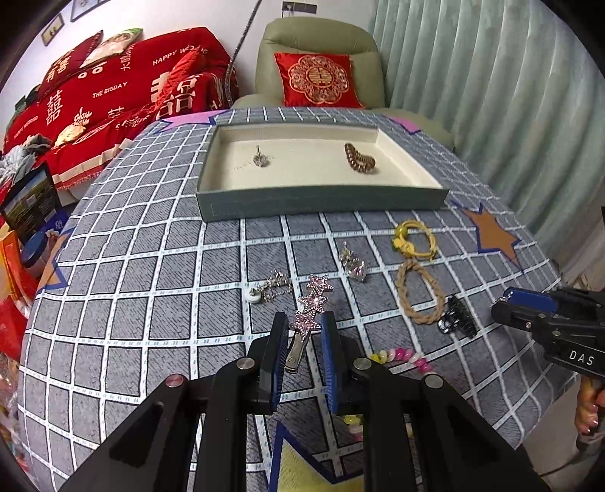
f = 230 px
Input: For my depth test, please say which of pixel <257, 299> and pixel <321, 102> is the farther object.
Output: pixel <321, 102>
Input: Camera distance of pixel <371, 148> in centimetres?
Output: about 37.3 cm
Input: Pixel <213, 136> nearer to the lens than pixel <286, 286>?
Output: nope
